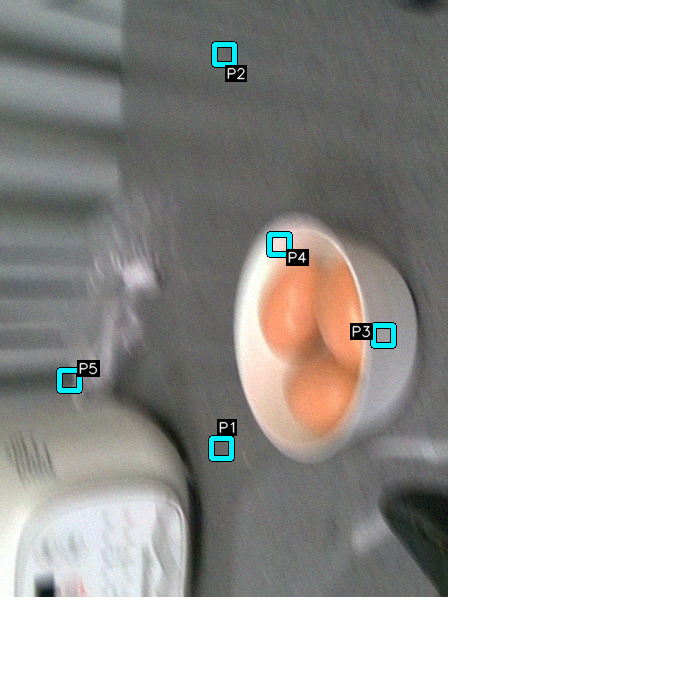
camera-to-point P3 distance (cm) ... 25.9
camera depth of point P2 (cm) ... 48.1
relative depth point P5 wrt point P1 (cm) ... 25.3
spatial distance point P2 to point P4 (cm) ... 23.1
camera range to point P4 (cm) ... 32.5
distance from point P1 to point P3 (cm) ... 25.5
